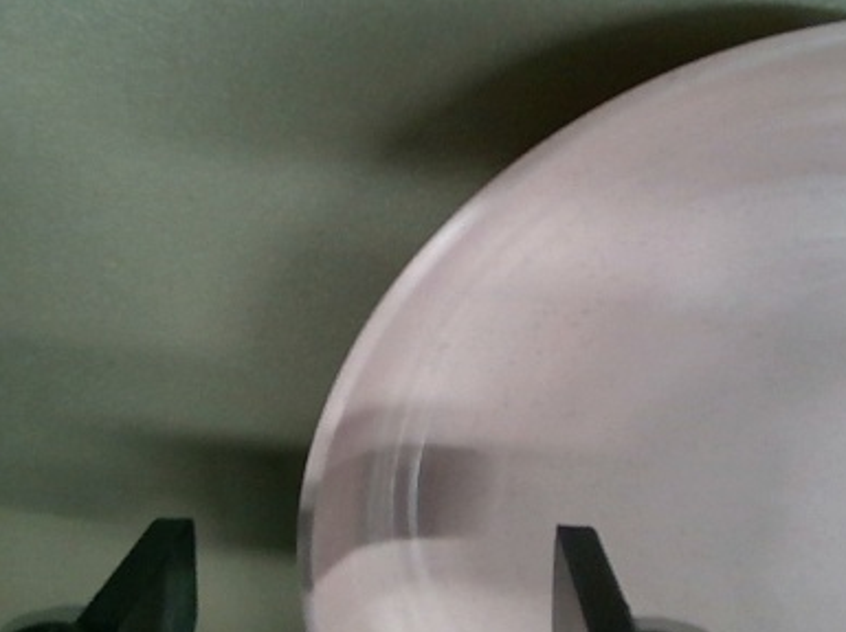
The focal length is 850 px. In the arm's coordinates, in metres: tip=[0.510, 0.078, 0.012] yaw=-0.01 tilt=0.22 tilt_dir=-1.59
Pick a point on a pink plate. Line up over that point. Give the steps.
Pink plate: at (772, 393)
Spot straight below the gripper: (375, 567)
Error right in the image ≈ 0.080 m
Error up in the image ≈ 0.033 m
Image right, in the arm's axes = (cos(yaw), sin(yaw)) = (cos(-0.01), sin(-0.01)) = (1.000, -0.010)
Image up, in the arm's axes = (-sin(yaw), cos(yaw)) = (0.010, 1.000)
Move = error right * image right + error up * image up = 0.080 * (1.000, -0.010) + 0.033 * (0.010, 1.000) = (0.080, 0.032) m
Target = tip + move = (0.510, 0.078) + (0.080, 0.032) = (0.590, 0.110) m
Distance to move = sqrt(0.080^2 + 0.032^2) = 0.086 m
Already lined up (within 0.02 m)? 0.086 >= 0.02, so no
